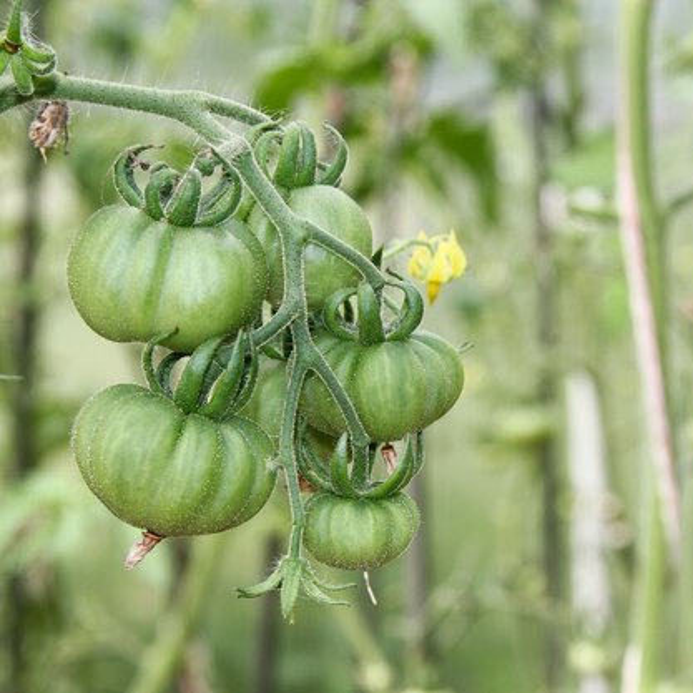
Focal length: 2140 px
<question>Length of the tomato calyx at pixel [178, 188]? Measure in inches.</question>
<answer>1.4 inches</answer>
<question>Not the pixel distance, the real one: how far is the tomato calyx at pixel [178, 188] from the unripe tomato cluster at pixel [218, 373]? Measure in inches.</question>
<answer>2.1 inches</answer>
<question>distance camera the unripe tomato cluster
Measure in inches.</question>
<answer>24.3 inches</answer>
